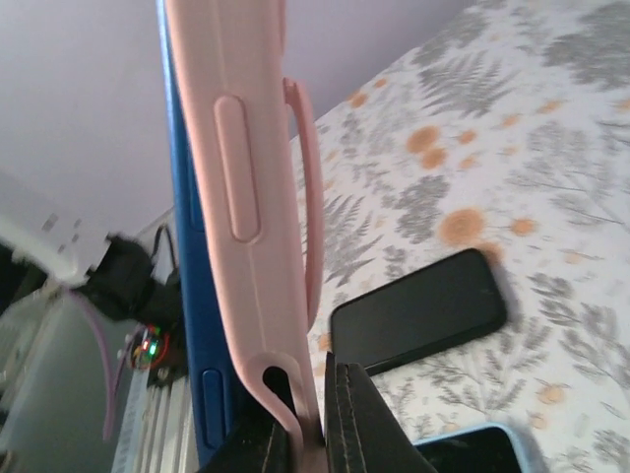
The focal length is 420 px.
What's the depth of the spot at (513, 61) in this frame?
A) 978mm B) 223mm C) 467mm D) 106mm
C) 467mm
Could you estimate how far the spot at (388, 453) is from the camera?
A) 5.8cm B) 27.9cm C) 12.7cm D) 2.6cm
A) 5.8cm
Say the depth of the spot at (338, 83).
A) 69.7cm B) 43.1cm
A) 69.7cm
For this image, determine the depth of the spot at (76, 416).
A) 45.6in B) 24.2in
B) 24.2in
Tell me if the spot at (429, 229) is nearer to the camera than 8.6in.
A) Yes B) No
B) No
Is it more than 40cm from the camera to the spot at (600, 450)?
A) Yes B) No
B) No
